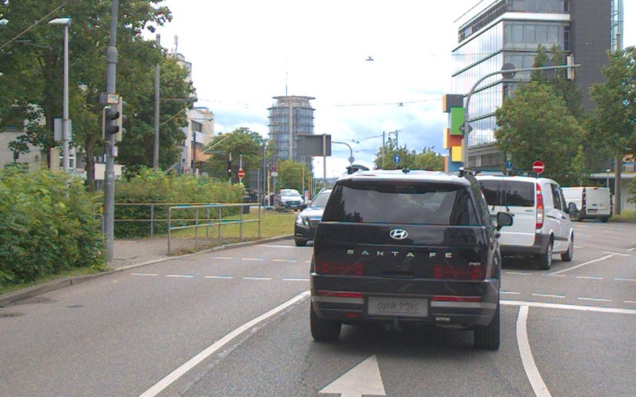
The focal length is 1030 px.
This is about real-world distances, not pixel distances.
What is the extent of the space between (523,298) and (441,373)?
6.85 metres

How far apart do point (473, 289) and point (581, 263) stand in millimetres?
15096

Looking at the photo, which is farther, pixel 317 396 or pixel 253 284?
pixel 253 284

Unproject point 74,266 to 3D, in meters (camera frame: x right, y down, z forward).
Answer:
(-4.13, 1.10, 17.66)

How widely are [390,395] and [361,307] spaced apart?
4.93ft

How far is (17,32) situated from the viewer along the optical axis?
113 ft

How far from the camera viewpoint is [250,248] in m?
25.4

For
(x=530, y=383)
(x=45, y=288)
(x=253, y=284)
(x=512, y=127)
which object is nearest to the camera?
(x=530, y=383)

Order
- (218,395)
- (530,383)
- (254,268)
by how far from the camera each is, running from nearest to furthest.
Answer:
(218,395)
(530,383)
(254,268)

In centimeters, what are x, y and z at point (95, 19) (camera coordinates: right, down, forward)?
(-830, -637, 3855)

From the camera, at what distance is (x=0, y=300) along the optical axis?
13625mm

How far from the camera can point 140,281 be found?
17009 millimetres

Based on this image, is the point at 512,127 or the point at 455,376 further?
the point at 512,127

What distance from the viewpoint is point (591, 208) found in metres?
57.7

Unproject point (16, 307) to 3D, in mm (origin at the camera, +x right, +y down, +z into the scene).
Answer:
(-3924, 1355, 13592)

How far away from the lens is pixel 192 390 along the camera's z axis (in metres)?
7.86

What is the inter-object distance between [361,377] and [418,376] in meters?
0.51

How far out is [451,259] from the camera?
8994 millimetres

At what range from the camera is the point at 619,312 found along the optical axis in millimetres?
14072

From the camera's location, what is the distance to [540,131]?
73831mm

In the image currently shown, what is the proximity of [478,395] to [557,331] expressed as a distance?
164 inches

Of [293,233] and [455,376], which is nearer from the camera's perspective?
[455,376]

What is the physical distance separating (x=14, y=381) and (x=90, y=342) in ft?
6.72
